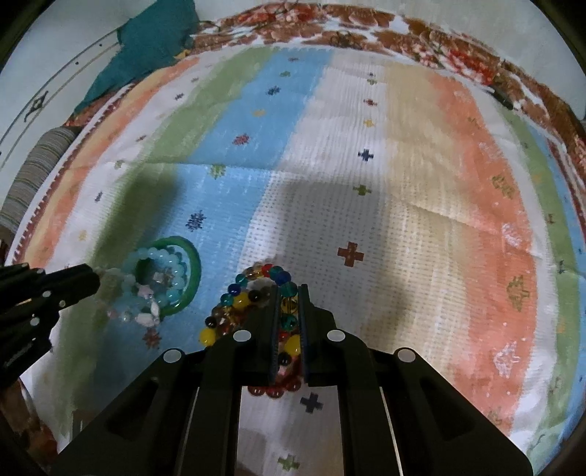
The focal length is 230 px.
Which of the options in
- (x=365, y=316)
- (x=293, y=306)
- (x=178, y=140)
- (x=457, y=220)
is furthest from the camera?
(x=178, y=140)

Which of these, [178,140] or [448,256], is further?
[178,140]

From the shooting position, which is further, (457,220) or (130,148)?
(130,148)

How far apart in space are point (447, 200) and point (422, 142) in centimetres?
8.4

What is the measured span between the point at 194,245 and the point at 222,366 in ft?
0.478

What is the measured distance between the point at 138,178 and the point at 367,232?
273 millimetres

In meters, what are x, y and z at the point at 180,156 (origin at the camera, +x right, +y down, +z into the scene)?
(-0.138, -0.101, 0.241)

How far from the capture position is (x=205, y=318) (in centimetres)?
16.0

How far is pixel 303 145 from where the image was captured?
8.87 inches

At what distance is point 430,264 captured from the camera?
0.518ft

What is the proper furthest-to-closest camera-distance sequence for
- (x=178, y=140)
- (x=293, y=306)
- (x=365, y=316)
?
1. (x=178, y=140)
2. (x=365, y=316)
3. (x=293, y=306)

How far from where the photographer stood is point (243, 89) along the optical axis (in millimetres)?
297

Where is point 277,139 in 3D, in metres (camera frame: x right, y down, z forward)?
(-0.017, -0.110, 0.234)

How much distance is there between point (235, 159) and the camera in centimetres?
22.6

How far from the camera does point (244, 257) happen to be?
0.177m

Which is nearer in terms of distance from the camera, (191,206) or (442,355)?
(442,355)

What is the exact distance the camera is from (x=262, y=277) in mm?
166

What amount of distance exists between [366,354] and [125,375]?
0.696ft

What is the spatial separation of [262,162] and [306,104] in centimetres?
11.8

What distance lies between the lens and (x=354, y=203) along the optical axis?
0.596ft

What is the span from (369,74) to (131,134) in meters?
0.424

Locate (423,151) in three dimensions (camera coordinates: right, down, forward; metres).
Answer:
(0.147, -0.098, 0.211)

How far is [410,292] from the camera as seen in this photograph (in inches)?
5.96
